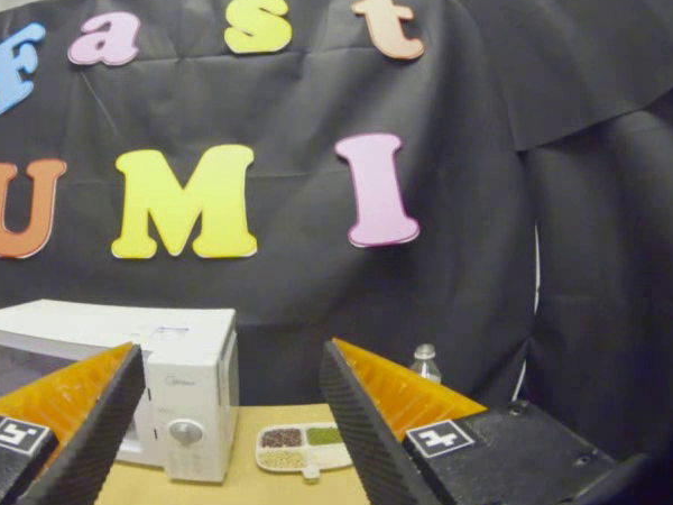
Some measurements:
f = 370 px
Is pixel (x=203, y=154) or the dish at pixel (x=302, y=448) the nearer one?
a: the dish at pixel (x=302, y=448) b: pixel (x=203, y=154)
a
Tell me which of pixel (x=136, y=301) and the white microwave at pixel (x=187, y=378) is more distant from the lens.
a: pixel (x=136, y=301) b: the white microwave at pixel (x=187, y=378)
a
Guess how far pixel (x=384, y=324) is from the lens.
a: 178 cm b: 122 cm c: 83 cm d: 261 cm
c
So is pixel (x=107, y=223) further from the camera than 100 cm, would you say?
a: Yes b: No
b
